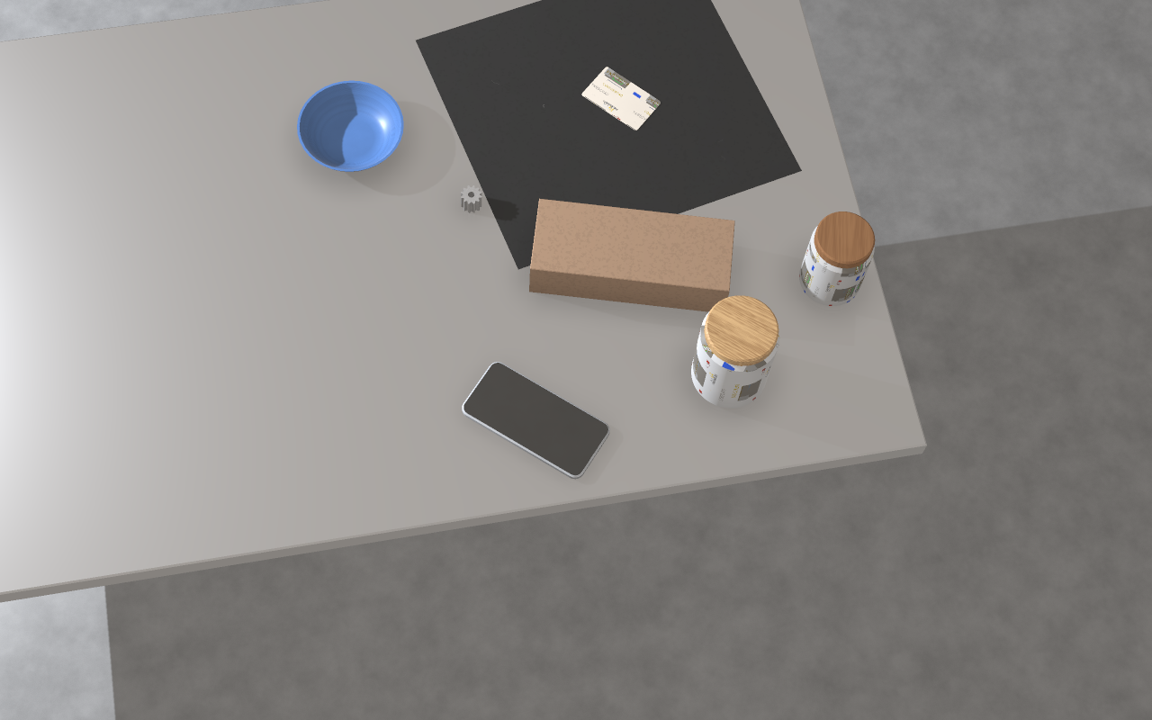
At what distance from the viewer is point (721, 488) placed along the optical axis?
2.670 metres

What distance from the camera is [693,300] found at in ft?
6.861

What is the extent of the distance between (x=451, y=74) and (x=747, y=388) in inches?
22.52

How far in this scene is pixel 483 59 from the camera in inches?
88.60

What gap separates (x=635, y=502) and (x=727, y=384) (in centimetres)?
68.4

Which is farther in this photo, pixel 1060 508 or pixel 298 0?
pixel 298 0

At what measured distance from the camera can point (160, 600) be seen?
2563 millimetres

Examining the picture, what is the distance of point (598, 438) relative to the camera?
80.09 inches

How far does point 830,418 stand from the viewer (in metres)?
2.065

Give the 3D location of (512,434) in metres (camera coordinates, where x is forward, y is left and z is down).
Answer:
(2.032, 0.072, 0.085)

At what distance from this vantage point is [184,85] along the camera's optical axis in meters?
2.216

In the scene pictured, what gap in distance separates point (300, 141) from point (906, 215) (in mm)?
1132

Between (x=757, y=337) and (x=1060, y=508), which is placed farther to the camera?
(x=1060, y=508)

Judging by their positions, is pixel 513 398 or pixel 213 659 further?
pixel 213 659

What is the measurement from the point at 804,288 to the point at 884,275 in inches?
29.28

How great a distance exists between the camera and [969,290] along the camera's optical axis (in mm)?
2827

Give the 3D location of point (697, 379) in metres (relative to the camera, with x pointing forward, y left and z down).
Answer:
(2.045, -0.140, 0.022)
